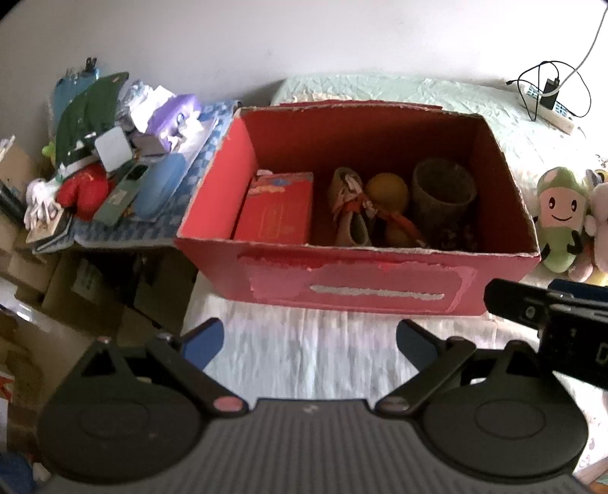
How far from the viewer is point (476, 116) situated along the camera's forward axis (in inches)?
10.27

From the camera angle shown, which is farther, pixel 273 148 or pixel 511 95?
pixel 511 95

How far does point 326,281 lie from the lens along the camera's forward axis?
0.237m

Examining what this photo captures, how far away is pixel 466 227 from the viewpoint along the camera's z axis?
0.290 metres

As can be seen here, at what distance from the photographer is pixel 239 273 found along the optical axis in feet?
0.821

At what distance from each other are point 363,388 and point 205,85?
0.801 m

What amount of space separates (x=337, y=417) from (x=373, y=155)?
341 millimetres

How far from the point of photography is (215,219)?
0.279 m

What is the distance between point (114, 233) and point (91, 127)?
278 mm

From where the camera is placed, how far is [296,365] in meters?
0.281

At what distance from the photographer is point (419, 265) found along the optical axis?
19.4cm

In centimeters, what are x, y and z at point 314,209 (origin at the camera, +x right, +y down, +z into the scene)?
(0.2, -5.6, 37.1)

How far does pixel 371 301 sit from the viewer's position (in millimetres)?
266

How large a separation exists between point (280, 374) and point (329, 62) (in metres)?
0.666

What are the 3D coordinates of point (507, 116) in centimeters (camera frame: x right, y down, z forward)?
(43.0, -30.3, 46.4)

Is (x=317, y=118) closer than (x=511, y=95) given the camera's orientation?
Yes

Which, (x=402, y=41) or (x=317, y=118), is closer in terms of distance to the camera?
(x=317, y=118)

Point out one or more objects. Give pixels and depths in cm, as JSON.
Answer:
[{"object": "yellow ball", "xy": [388, 190], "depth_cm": 31.4}, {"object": "pale bedspread", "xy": [304, 353], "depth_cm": 28.6}, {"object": "red packet", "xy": [276, 207], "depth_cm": 32.9}, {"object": "dark cup", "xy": [445, 194], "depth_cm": 34.5}, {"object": "red cardboard box", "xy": [357, 287], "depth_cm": 24.1}]
